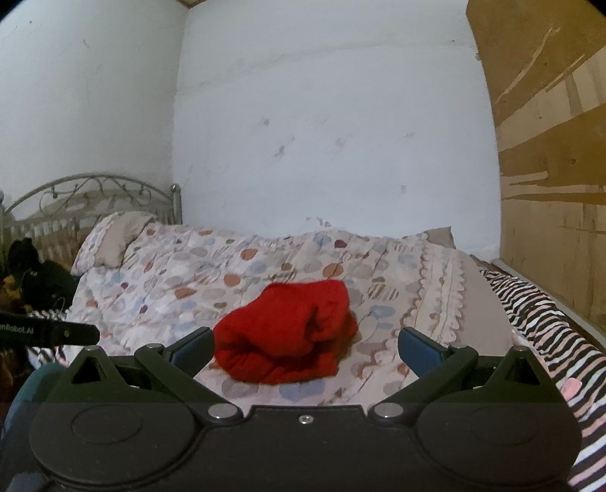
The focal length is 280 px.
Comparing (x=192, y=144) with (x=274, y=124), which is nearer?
(x=274, y=124)

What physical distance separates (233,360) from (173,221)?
6.652 ft

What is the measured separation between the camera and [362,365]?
397mm

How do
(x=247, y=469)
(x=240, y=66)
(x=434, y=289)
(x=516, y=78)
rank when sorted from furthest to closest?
(x=240, y=66) → (x=516, y=78) → (x=434, y=289) → (x=247, y=469)

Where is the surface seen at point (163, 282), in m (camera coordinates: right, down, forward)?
(-0.437, 0.065, 0.786)

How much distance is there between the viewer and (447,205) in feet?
4.912

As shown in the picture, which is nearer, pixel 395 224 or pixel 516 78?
pixel 516 78

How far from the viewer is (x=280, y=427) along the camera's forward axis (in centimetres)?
5.2

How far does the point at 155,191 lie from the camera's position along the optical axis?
1898 millimetres

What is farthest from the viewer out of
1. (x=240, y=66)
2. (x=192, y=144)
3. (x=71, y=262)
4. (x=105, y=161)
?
(x=192, y=144)

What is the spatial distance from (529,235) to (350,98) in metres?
1.298

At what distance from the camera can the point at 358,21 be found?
4.564ft

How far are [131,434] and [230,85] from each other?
7.475ft

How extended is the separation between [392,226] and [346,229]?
0.284 m

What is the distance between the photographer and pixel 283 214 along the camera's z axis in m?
1.853

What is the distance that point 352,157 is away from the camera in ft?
5.362

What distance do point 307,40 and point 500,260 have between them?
1.901m

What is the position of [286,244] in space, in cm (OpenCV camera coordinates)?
(-6.9, -5.5, 96.6)

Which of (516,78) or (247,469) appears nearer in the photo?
(247,469)

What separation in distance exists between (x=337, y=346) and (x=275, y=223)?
5.066 ft

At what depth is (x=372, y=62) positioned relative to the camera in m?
1.448

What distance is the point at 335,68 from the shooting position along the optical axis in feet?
5.036

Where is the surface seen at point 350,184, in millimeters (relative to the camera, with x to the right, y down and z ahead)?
(269, -465, 1673)
